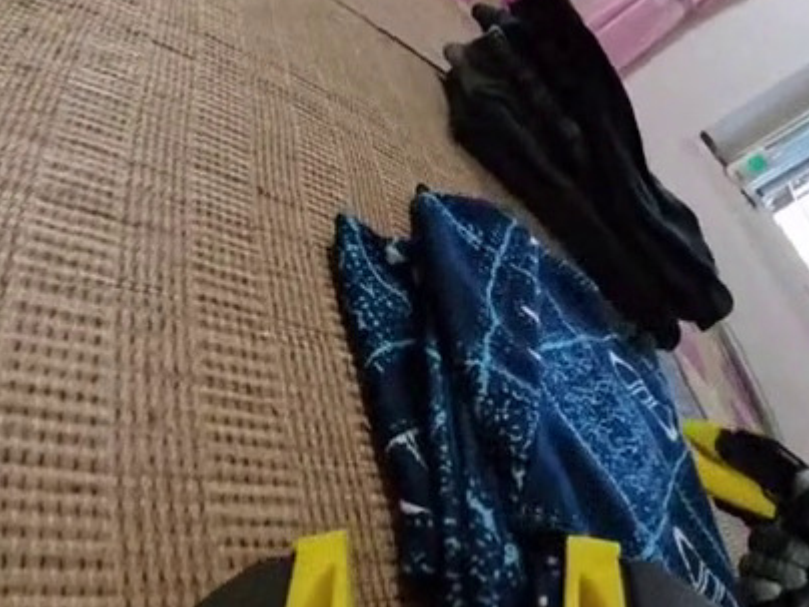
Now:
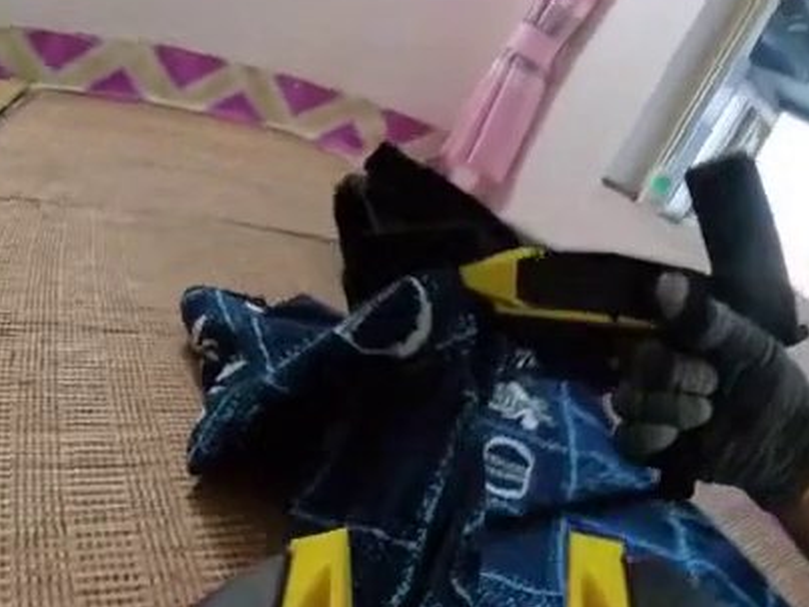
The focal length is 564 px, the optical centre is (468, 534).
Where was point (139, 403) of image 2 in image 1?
[168, 144]
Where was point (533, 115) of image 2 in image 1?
[661, 36]
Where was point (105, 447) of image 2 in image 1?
[102, 186]
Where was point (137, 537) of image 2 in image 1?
[111, 333]
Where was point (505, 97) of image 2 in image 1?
[641, 8]
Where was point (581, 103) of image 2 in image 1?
[711, 52]
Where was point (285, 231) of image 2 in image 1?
[382, 30]
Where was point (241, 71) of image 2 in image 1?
out of view
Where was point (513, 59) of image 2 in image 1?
out of view
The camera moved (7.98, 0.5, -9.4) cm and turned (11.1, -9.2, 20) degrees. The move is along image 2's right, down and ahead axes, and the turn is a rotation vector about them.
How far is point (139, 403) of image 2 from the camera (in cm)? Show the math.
In image 1: (168, 144)
Lens distortion: too large to triangulate
Estimated depth ≈ 35.8 cm
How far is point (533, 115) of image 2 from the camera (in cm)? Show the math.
In image 1: (661, 36)
Lens distortion: too large to triangulate
Estimated depth ≈ 174.2 cm
